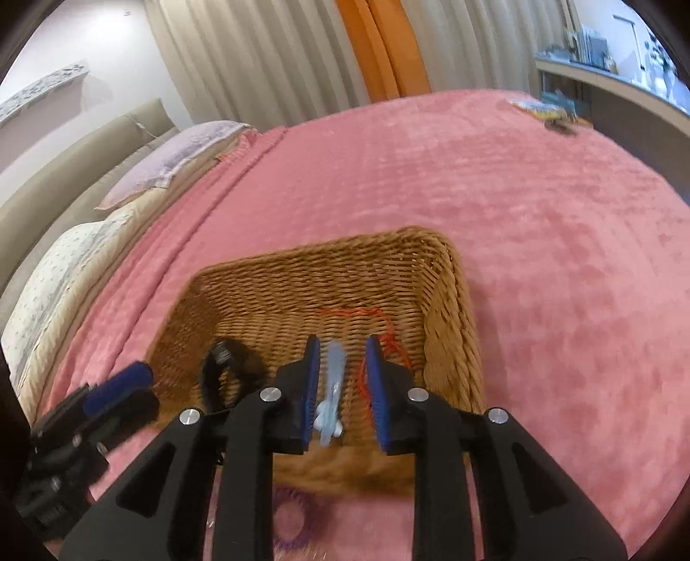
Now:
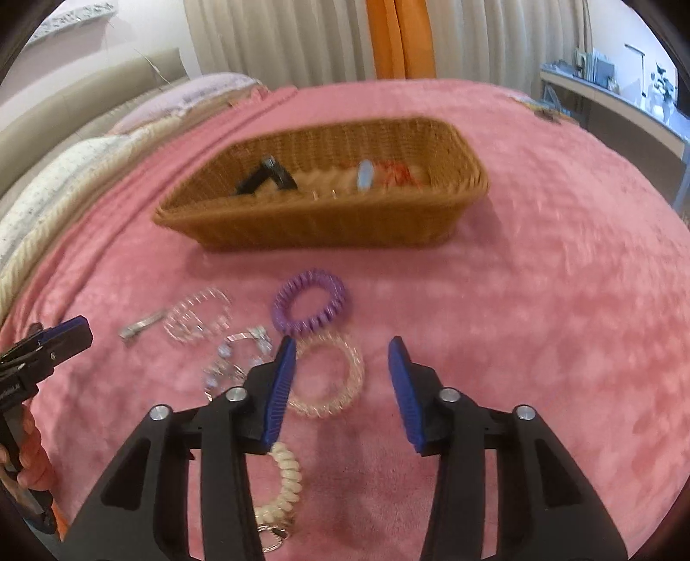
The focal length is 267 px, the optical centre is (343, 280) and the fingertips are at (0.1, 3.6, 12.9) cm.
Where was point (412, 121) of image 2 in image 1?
[399, 239]
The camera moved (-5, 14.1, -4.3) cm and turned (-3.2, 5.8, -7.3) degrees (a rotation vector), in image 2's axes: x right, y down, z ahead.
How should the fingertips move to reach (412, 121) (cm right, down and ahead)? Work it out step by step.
In image 1: (399, 239)
Lens distortion: too large to triangulate
Depth by eye ~ 25.7 cm
Right of the camera ~ 7.9 cm
Down from the camera ~ -18.0 cm
Offset = (right, down, depth) - fingertips = (7.9, -18.0, 25.7) - (0.1, 3.6, 12.9) = (7.8, -21.6, 12.8) cm
Would the fingertips close on that exact spot? no
